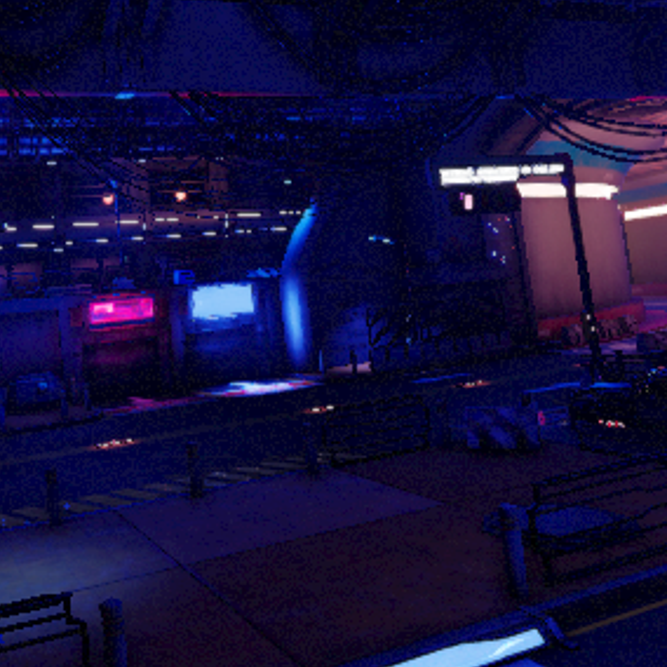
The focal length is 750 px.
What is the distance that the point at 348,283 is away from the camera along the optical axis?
38782 mm

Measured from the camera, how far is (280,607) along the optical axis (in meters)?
10.2

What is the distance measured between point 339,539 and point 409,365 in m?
22.9

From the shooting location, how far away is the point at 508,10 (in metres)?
19.9

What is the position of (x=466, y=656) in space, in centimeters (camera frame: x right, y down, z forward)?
(127, 332, 904)

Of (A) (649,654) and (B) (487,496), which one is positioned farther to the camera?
(B) (487,496)

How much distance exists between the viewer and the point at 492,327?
39017 millimetres

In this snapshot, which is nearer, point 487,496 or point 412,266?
point 487,496

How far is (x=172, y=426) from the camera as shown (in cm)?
2546

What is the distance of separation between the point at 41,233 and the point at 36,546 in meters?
27.4

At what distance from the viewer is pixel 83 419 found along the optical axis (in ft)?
89.5

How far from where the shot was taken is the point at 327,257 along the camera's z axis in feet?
125

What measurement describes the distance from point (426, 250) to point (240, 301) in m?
9.58

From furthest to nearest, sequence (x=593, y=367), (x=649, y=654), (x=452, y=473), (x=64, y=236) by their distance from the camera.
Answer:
(x=64, y=236), (x=593, y=367), (x=452, y=473), (x=649, y=654)

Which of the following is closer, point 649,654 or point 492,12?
point 649,654

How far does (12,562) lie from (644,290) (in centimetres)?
7663

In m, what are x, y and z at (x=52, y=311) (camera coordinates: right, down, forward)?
(-12.79, -0.98, 32.67)

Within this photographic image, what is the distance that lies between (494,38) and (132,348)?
2321 centimetres

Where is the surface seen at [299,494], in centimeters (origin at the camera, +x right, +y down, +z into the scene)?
(-80, 303, 1546)

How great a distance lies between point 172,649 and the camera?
9.10m

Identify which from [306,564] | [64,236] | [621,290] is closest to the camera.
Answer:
[306,564]

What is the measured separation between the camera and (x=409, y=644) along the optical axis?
916 centimetres

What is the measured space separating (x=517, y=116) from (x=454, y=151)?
10.6ft
